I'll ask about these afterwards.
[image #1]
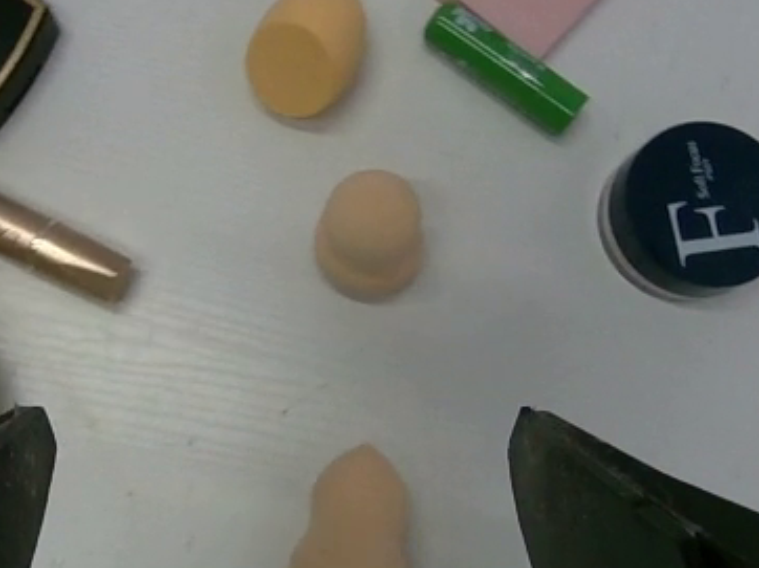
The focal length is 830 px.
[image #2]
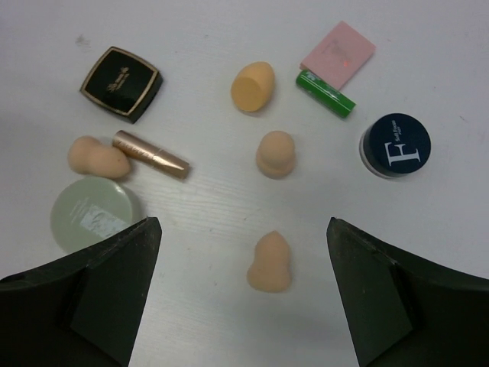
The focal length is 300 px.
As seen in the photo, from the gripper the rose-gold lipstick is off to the left.
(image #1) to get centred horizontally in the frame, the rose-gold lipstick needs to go right.
